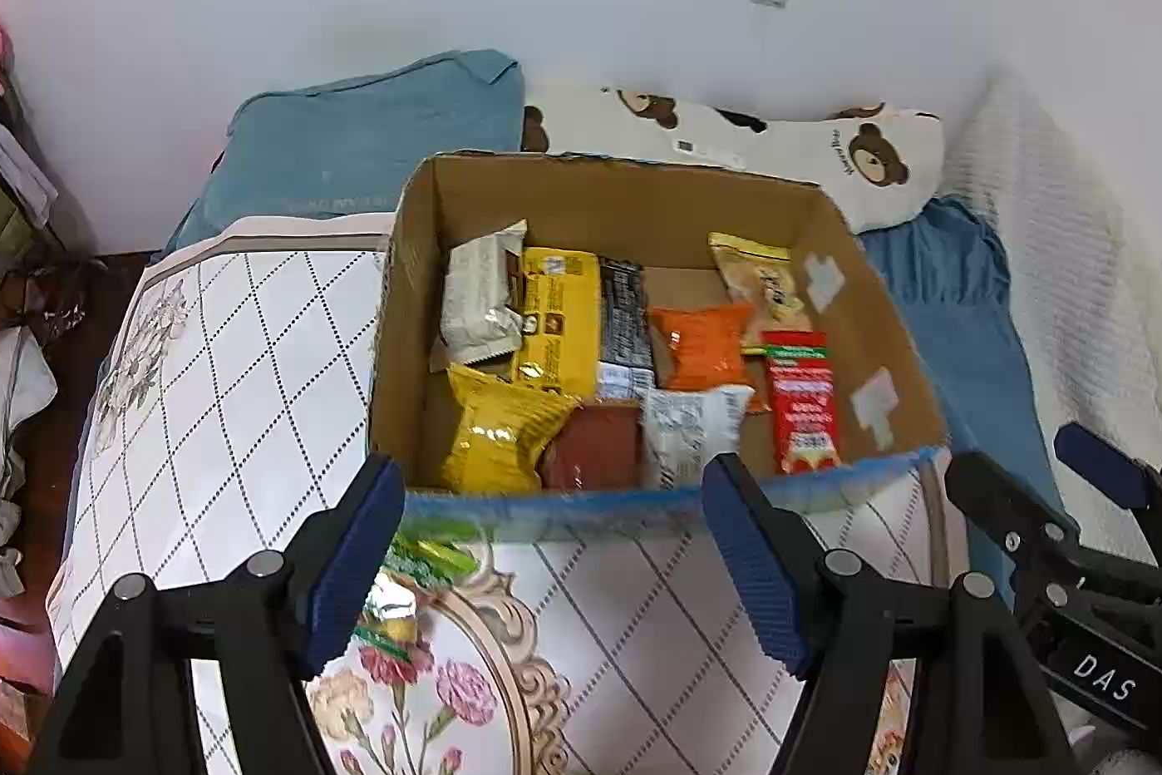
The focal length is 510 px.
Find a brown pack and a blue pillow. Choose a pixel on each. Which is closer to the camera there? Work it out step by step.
Brown pack: pixel (596, 444), depth ≈ 30.7 cm
Blue pillow: pixel (373, 142), depth ≈ 95.0 cm
Depths: 30.7 < 95.0
Answer: brown pack
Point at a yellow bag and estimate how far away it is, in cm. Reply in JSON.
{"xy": [501, 433], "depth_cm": 27.6}
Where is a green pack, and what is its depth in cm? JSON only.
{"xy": [416, 564], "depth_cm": 27.8}
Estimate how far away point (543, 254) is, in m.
0.395
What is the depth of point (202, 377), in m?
0.337
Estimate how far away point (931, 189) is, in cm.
92.1
